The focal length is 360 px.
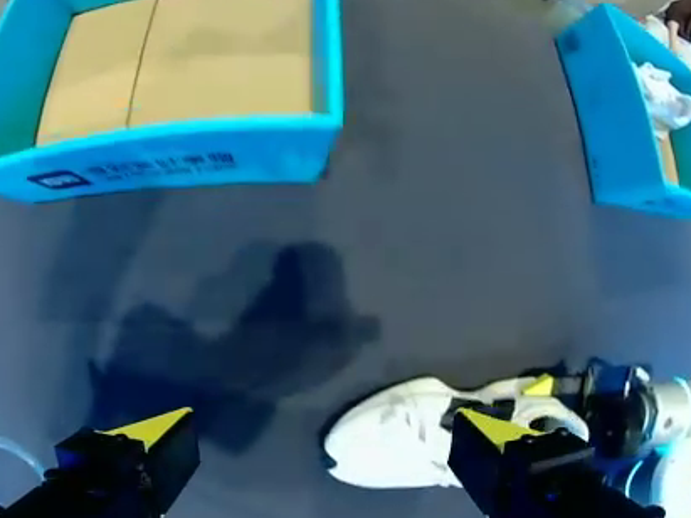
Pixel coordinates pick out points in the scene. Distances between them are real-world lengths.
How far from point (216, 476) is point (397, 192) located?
382mm

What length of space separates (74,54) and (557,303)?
0.735 meters

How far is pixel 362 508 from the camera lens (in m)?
0.357

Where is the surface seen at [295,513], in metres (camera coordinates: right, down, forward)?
(-0.057, 0.304, 0.343)

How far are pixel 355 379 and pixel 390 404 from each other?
0.054m

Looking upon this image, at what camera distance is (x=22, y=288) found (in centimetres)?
29.8

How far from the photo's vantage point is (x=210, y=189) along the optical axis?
1.139 feet

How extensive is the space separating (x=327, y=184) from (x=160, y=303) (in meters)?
0.216

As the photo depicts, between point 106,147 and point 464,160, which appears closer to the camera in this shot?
point 106,147

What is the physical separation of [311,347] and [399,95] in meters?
0.305

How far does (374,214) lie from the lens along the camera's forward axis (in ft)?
1.235

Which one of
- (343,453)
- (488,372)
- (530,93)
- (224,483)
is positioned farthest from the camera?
(530,93)

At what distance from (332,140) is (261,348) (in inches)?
8.58

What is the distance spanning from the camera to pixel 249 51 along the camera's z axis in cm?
35.6

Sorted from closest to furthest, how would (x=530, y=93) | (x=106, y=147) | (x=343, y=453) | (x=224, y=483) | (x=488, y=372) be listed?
(x=106, y=147)
(x=343, y=453)
(x=224, y=483)
(x=488, y=372)
(x=530, y=93)

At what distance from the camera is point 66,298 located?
1.019 ft

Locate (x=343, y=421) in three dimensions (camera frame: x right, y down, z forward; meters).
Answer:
(0.000, 0.159, 0.324)

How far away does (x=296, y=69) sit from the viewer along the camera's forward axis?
365mm

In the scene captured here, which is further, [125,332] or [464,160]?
[464,160]

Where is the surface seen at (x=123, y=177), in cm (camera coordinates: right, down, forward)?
(-20.7, -8.0, 28.1)

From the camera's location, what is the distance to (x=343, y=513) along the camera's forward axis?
353 millimetres

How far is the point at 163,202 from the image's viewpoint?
338 mm

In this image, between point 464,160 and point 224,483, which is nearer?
point 224,483
